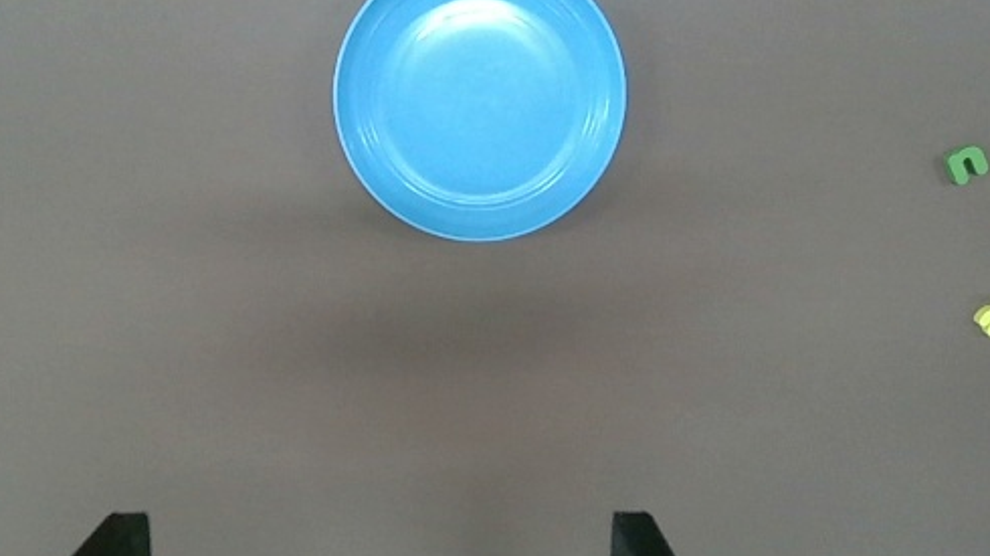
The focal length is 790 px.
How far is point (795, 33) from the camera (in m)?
0.53
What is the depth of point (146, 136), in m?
0.57
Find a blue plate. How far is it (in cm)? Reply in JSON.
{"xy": [477, 87], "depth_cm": 54.5}
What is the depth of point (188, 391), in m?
0.62
